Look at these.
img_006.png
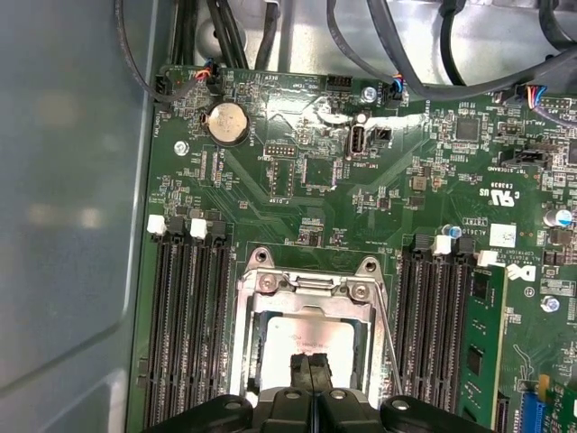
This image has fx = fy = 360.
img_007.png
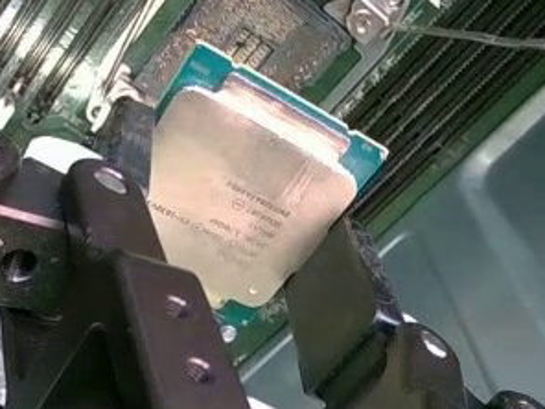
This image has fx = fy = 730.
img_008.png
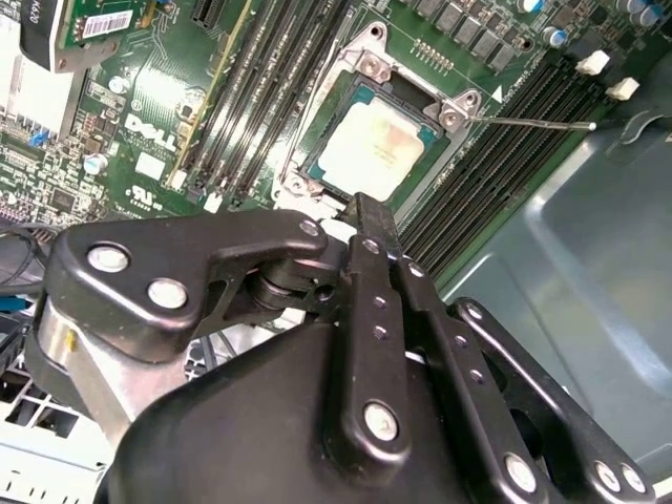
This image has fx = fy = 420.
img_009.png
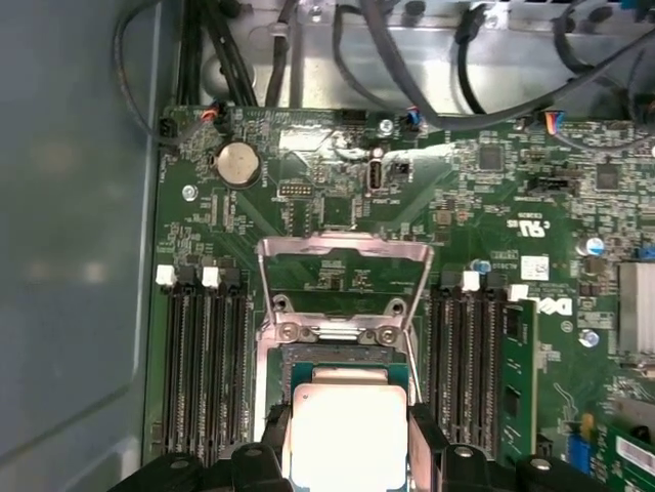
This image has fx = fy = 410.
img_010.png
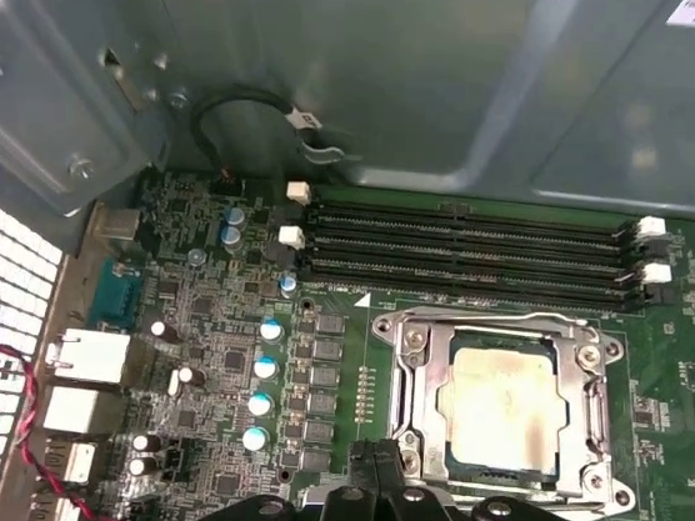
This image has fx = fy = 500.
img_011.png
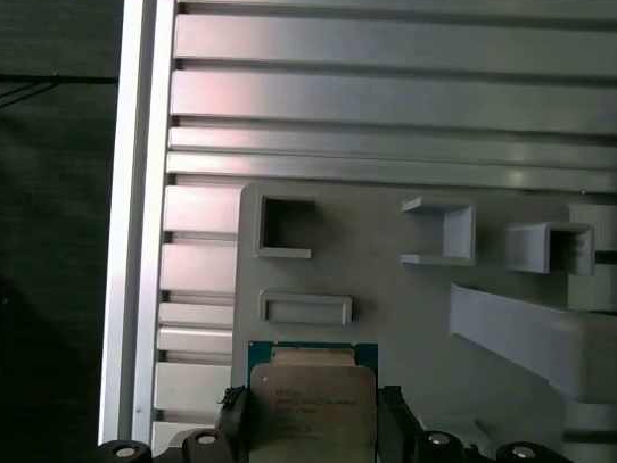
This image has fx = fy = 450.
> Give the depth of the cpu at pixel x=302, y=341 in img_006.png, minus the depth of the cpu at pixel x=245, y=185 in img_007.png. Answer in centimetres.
2.7
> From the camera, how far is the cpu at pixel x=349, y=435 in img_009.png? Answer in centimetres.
14.7
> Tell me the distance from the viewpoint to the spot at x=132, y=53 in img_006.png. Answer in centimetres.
16.3
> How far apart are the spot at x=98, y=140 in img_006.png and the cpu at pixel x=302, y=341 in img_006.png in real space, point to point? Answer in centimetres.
12.8
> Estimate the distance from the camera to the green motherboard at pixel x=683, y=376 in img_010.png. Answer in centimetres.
20.0
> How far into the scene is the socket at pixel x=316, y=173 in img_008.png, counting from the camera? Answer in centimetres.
21.6
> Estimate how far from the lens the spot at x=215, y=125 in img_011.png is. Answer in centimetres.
30.6
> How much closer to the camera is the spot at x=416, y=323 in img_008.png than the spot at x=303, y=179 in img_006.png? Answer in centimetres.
8.0
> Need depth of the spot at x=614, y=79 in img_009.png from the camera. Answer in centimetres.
19.3
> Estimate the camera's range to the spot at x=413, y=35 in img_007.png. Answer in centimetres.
26.0
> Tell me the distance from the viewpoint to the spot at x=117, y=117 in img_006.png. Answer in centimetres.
15.6
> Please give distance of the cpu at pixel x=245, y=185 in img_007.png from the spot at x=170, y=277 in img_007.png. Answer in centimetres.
5.9
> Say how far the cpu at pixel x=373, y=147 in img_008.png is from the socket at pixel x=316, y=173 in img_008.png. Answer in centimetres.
3.2
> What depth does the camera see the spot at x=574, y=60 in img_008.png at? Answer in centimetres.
17.6
